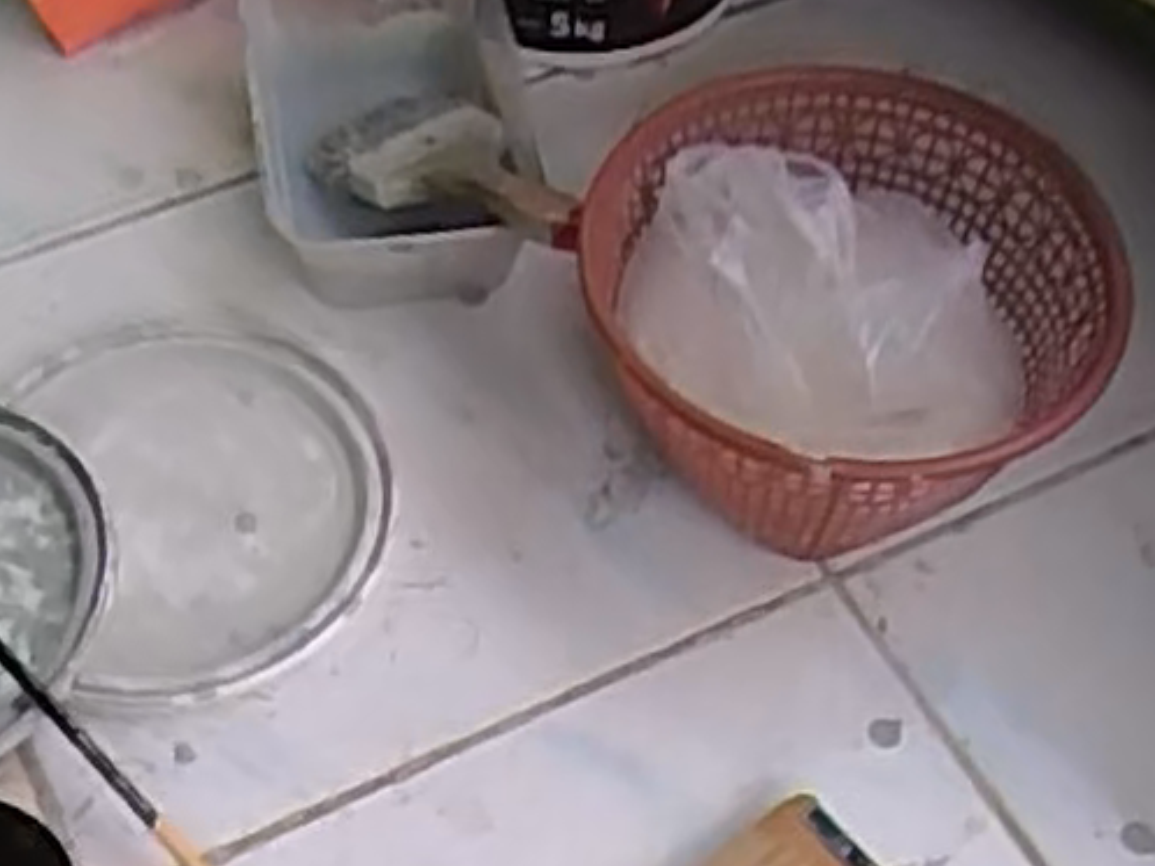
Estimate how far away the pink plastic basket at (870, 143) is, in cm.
65.5
